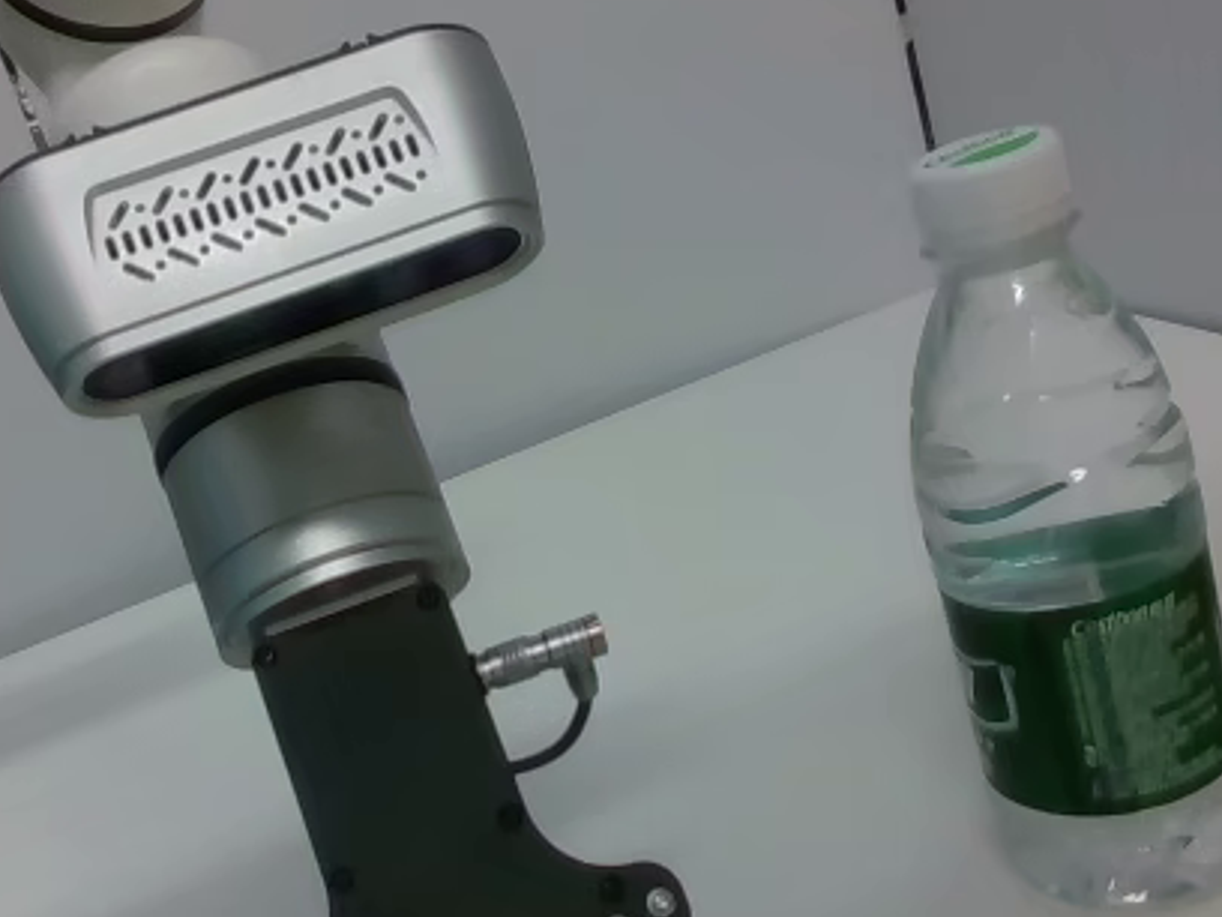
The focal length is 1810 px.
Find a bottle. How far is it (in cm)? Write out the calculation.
Position in the image: (1058, 495)
Opposite edges: (987, 136), (1140, 903)
Apparent size = √((1140 - 987)² + (903 - 136)²) = 782 px
Real size ≈ 17.9 cm
Distance = focal length × real size / apparent size = 1810 × 17.9 / 782 = 41.4 cm
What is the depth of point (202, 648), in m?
0.76
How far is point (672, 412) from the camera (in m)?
0.86
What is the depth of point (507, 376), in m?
0.88
